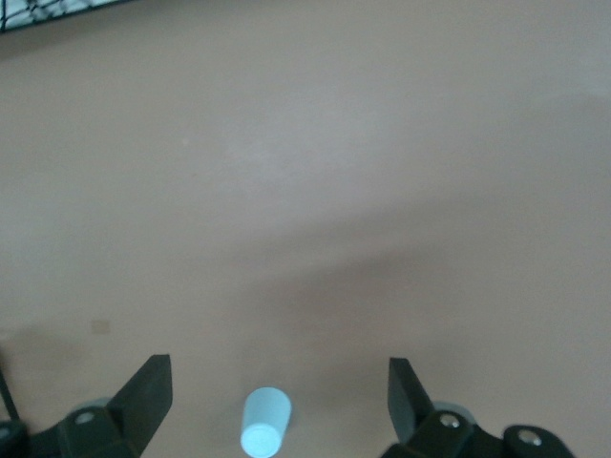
[request] How far must I translate sideways so my jaws align with the blue cup at (265, 433) in cm?
[reply] Left 4.5 centimeters.
[request] Given the wrist camera frame, should the end effector be moved up or down to point directly at the blue cup at (265, 433)?
[reply] Down.
[request] How far ahead of your fingertips is the blue cup at (265, 433), counting only the way the gripper faces in cm?
[reply] Approx. 32.3 centimeters.
